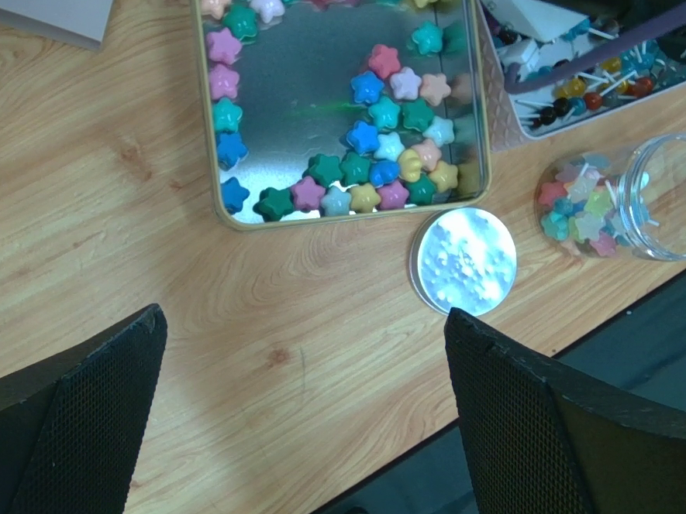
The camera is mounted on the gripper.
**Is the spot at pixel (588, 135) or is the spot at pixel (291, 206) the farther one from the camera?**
The spot at pixel (588, 135)

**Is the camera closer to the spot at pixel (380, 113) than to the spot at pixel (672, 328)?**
Yes

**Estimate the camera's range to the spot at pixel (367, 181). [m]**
About 0.367 m

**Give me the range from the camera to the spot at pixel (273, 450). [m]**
About 0.364 m

